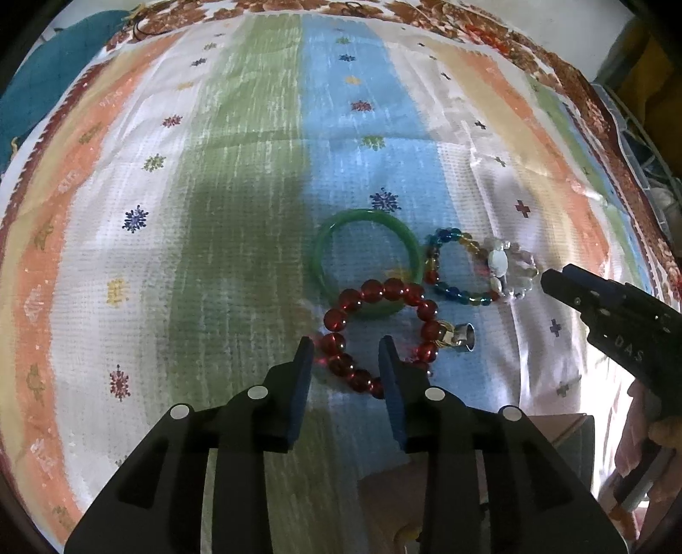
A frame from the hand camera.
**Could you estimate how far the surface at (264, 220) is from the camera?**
roughly 16.5 cm

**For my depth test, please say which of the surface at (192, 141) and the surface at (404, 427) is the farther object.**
the surface at (192, 141)

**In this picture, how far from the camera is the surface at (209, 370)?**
roughly 12.5 cm

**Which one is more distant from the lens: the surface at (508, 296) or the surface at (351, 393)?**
the surface at (508, 296)

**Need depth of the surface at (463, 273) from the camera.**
roughly 17.6 cm

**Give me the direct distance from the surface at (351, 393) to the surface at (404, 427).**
roughly 7.7 cm

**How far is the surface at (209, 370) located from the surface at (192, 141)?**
roughly 18.5 cm

